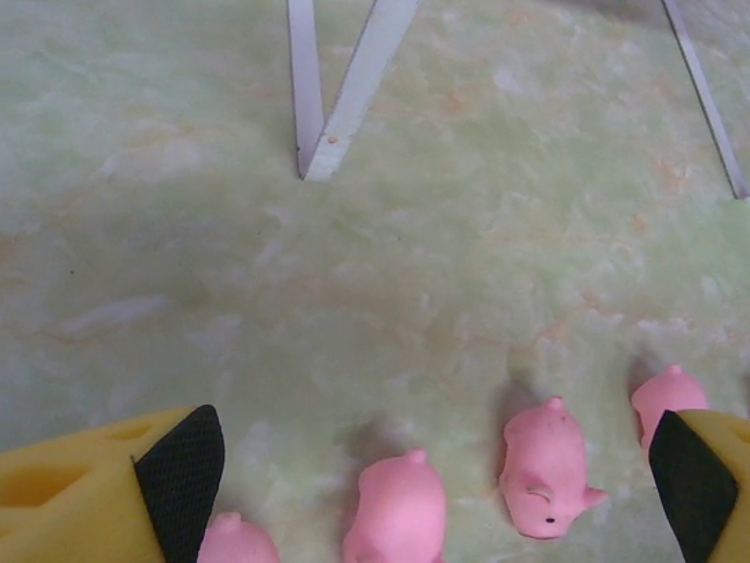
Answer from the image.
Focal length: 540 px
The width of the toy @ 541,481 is 0.034 m.
